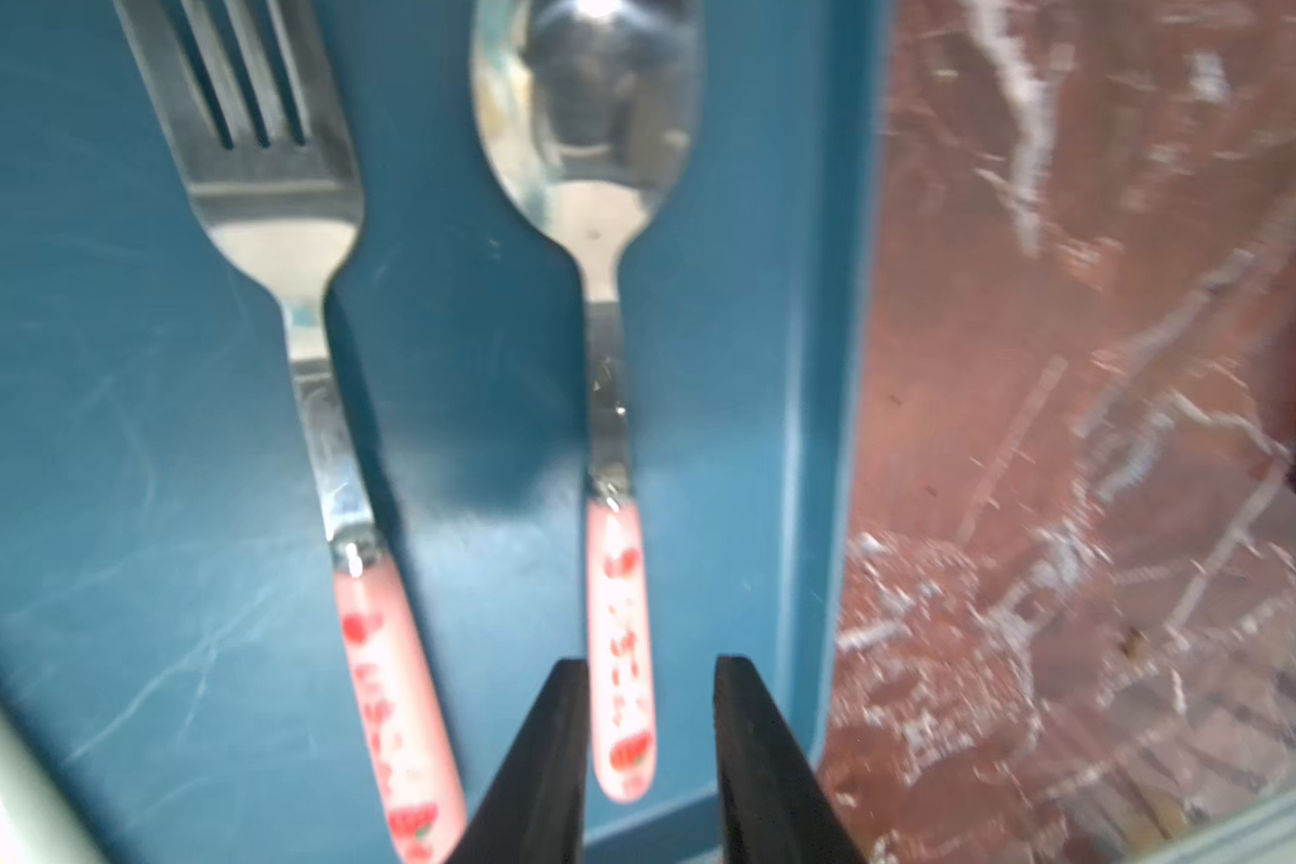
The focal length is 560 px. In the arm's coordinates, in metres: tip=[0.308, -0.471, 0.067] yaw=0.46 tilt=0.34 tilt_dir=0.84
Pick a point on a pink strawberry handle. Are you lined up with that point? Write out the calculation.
Pink strawberry handle: at (619, 583)
Spot straight below the gripper: (615, 583)
Error right in the picture ≈ 0.001 m
Error up in the picture ≈ 0.000 m
Picture right, in the arm's axes = (cos(yaw), sin(yaw)) = (cos(0.46), sin(0.46)) = (0.896, 0.444)
Picture up, in the arm's axes = (-sin(yaw), cos(yaw)) = (-0.444, 0.896)
Move = error right * picture right + error up * picture up = 0.001 * (0.896, 0.444) + 0.000 * (-0.444, 0.896) = (0.001, 0.000) m
Goal = tip + move = (0.308, -0.471) + (0.001, 0.000) = (0.309, -0.471) m
Distance to move = sqrt(0.001^2 + 0.000^2) = 0.001 m
Lined up (within 0.02 m)? 0.001 < 0.02, so yes
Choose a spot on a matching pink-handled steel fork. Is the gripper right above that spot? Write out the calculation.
Matching pink-handled steel fork: at (313, 352)
Spot straight below the gripper: (615, 583)
Error right in the picture ≈ -0.049 m
Error up in the picture ≈ 0.050 m
Picture right, in the arm's axes = (cos(yaw), sin(yaw)) = (cos(0.46), sin(0.46)) = (0.896, 0.444)
Picture up, in the arm's axes = (-sin(yaw), cos(yaw)) = (-0.444, 0.896)
Move = error right * picture right + error up * picture up = -0.049 * (0.896, 0.444) + 0.050 * (-0.444, 0.896) = (-0.066, 0.023) m
Goal = tip + move = (0.308, -0.471) + (-0.066, 0.023) = (0.242, -0.448) m
Distance to move = sqrt((-0.066)^2 + 0.023^2) = 0.070 m
Lined up (within 0.02 m)? 0.070 >= 0.02, so no
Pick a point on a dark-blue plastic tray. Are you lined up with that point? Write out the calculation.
Dark-blue plastic tray: at (30, 301)
Spot straight below the gripper: (615, 583)
Error right in the picture ≈ -0.085 m
Error up in the picture ≈ 0.060 m
Picture right, in the arm's axes = (cos(yaw), sin(yaw)) = (cos(0.46), sin(0.46)) = (0.896, 0.444)
Picture up, in the arm's axes = (-sin(yaw), cos(yaw)) = (-0.444, 0.896)
Move = error right * picture right + error up * picture up = -0.085 * (0.896, 0.444) + 0.060 * (-0.444, 0.896) = (-0.103, 0.016) m
Goal = tip + move = (0.308, -0.471) + (-0.103, 0.016) = (0.205, -0.455) m
Distance to move = sqrt((-0.103)^2 + 0.016^2) = 0.104 m
Lined up (within 0.02 m)? 0.104 >= 0.02, so no
